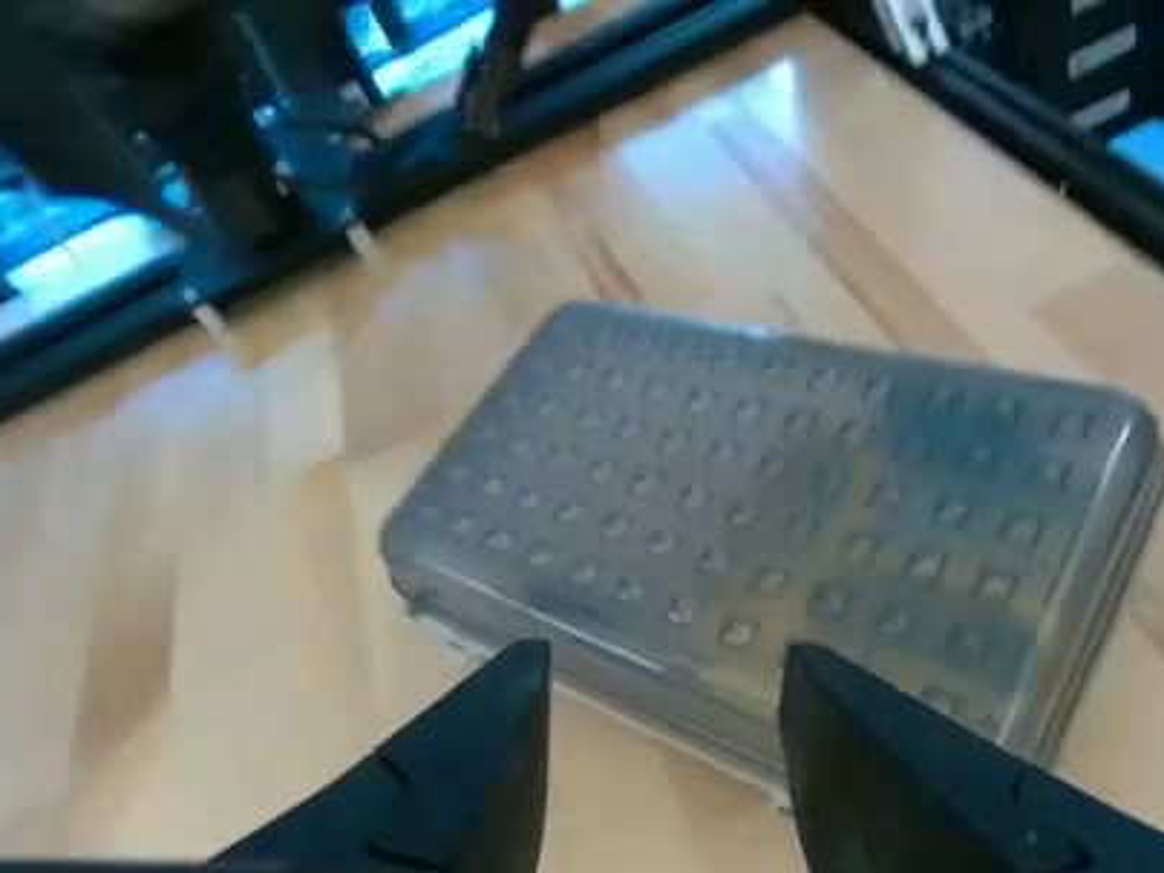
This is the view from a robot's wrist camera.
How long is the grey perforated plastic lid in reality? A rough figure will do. Approximately 19 centimeters
